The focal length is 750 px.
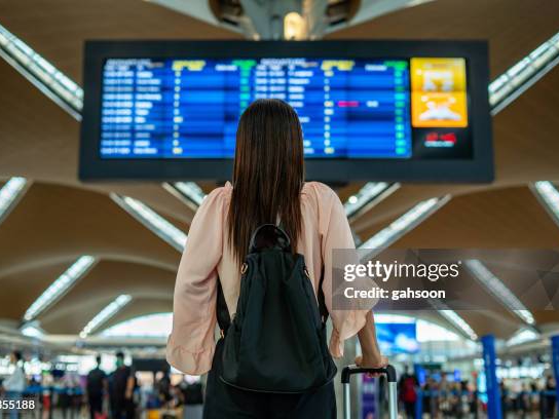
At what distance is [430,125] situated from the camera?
752 cm

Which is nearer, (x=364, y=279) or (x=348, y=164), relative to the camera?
(x=364, y=279)

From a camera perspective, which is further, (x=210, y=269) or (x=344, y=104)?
(x=344, y=104)

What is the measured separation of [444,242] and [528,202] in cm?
639

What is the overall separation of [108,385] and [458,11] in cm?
1264

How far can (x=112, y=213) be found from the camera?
110 feet

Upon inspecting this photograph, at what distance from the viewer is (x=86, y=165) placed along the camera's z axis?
7.40 m

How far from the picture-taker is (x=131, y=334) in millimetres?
66866

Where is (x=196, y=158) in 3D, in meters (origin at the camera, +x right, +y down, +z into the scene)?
(-0.82, -0.50, 7.48)

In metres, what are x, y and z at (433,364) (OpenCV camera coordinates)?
(6.58, 6.62, 32.32)

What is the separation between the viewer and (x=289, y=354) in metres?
2.11

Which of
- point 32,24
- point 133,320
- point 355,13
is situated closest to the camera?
point 355,13

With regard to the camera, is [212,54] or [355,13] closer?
[212,54]

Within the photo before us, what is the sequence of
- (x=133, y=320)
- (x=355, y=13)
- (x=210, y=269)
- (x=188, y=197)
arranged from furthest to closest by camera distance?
1. (x=133, y=320)
2. (x=188, y=197)
3. (x=355, y=13)
4. (x=210, y=269)

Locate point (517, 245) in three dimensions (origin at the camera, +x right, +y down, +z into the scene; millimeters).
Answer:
(11195, 1717, 35531)

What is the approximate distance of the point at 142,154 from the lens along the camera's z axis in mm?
7500

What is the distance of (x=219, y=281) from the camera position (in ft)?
8.26

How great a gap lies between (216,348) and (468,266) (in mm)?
1264

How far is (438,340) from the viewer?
5957cm

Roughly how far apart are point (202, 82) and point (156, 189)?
17889 mm

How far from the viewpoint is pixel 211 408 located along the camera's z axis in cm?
223

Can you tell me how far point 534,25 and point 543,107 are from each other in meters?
4.06

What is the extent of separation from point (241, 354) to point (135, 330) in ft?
220
